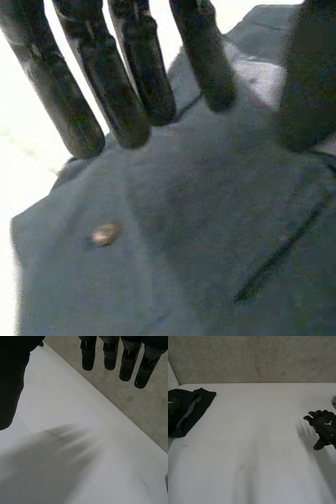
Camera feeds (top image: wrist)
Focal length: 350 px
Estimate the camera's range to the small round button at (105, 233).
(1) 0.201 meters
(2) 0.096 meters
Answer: 1
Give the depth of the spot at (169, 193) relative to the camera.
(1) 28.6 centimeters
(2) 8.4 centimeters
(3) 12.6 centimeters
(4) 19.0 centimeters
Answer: 4
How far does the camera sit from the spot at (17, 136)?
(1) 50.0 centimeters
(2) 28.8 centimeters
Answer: 1
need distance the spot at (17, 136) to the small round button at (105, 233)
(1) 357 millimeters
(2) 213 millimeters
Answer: 1
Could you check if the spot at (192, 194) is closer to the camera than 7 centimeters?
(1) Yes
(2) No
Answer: 2
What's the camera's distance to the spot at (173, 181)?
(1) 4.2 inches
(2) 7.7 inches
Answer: 2
